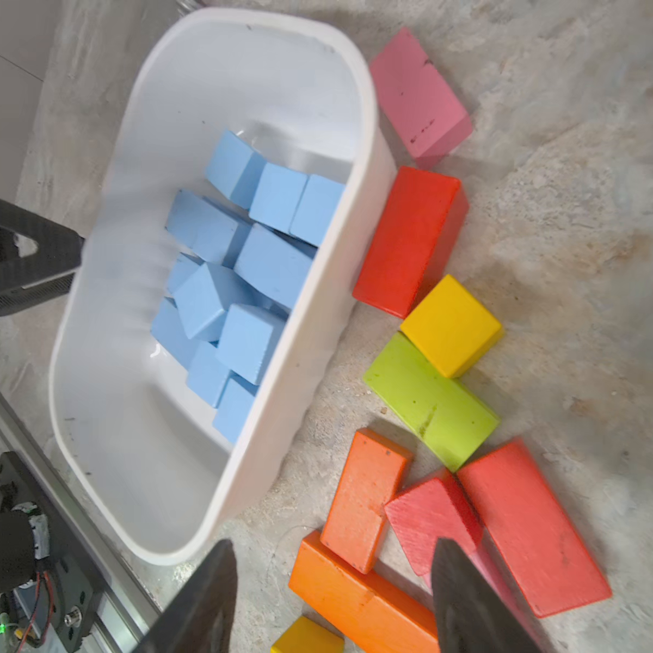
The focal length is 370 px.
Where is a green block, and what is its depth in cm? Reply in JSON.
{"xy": [445, 416], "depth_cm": 16.8}
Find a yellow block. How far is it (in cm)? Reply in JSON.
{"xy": [453, 330], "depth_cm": 15.4}
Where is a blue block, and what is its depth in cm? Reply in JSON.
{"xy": [235, 166], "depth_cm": 21.2}
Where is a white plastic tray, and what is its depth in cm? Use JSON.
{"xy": [268, 75], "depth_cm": 20.0}
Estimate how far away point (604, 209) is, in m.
0.155
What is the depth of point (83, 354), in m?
0.255
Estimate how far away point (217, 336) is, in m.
0.226
